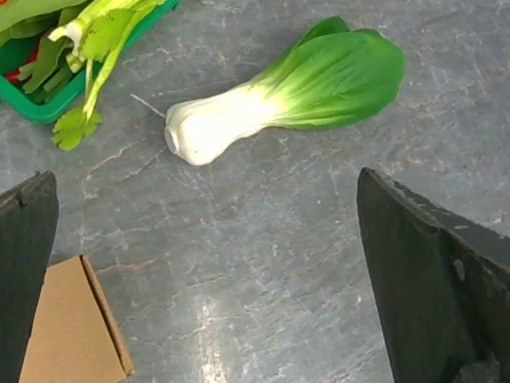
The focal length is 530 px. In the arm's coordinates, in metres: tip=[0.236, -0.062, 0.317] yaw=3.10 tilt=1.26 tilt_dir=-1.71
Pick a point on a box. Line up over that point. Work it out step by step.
Box: pixel (76, 356)
Where the gripper would land: (97, 274)
Gap right in the picture ≈ -0.016 m
Gap up in the picture ≈ -0.059 m
Picture right, in the arm's axes = (cos(yaw), sin(yaw)) = (cos(3.10), sin(3.10)) = (-0.999, 0.042)
Picture up, in the arm's axes = (-sin(yaw), cos(yaw)) = (-0.042, -0.999)
Move = gap right × picture right + gap up × picture up = -0.016 × (-0.999, 0.042) + (-0.059) × (-0.042, -0.999) = (0.018, 0.058) m
Target = tip + move = (0.236, -0.062) + (0.018, 0.058) = (0.254, -0.004) m
Length of the move = √(0.018² + 0.058²) = 0.061 m
Lined up before the move (within 0.02 m)? 0.061 ≥ 0.02, so no
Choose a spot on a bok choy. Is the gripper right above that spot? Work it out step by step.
Bok choy: pixel (341, 75)
Where the gripper would land: (97, 274)
Gap right in the picture ≈ 0.198 m
Gap up in the picture ≈ 0.173 m
Picture right, in the arm's axes = (cos(yaw), sin(yaw)) = (cos(3.10), sin(3.10)) = (-0.999, 0.042)
Picture up, in the arm's axes = (-sin(yaw), cos(yaw)) = (-0.042, -0.999)
Move = gap right × picture right + gap up × picture up = 0.198 × (-0.999, 0.042) + 0.173 × (-0.042, -0.999) = (-0.205, -0.165) m
Target = tip + move = (0.236, -0.062) + (-0.205, -0.165) = (0.031, -0.227) m
Length of the move = √((-0.205)² + (-0.165)²) = 0.263 m
Lined up (within 0.02 m)? 0.263 ≥ 0.02, so no
